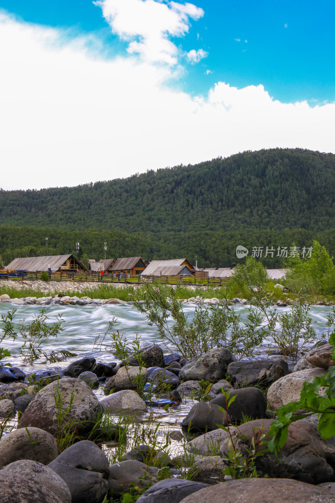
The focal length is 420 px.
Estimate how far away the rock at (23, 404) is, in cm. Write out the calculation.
Opposite edges: (28, 394), (16, 411)
True size ≈ 28.1 cm
Size in the image = √((28 - 16)² + (411 - 394)²) = 21 px
Depth = focal length · true size / size in the image = 420 · 28.1 / 21 = 562.0 cm
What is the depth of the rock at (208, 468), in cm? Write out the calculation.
Opposite edges: (192, 468), (224, 468)
True size ≈ 26.5 cm
Size in the image = 224 - 192 = 32 px
Depth = focal length · true size / size in the image = 420 · 26.5 / 32 = 347.8 cm
